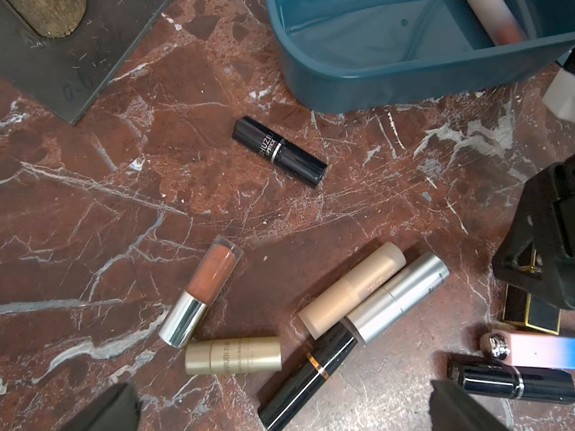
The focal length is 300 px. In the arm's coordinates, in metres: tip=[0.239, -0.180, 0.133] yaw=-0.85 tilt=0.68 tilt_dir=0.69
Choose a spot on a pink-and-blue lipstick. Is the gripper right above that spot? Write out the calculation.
Pink-and-blue lipstick: pixel (555, 354)
Spot straight below the gripper: (277, 344)
Error right in the picture ≈ 0.186 m
Error up in the picture ≈ -0.006 m
Picture right, in the arm's axes = (cos(yaw), sin(yaw)) = (cos(-0.85), sin(-0.85)) = (0.660, -0.751)
Picture up, in the arm's axes = (-sin(yaw), cos(yaw)) = (0.751, 0.660)
Move = error right × picture right + error up × picture up = 0.186 × (0.660, -0.751) + (-0.006) × (0.751, 0.660) = (0.118, -0.144) m
Goal = tip + move = (0.239, -0.180) + (0.118, -0.144) = (0.357, -0.324) m
Distance to move = √(0.118² + (-0.144)²) = 0.186 m
Lined up (within 0.02 m)? 0.186 ≥ 0.02, so no
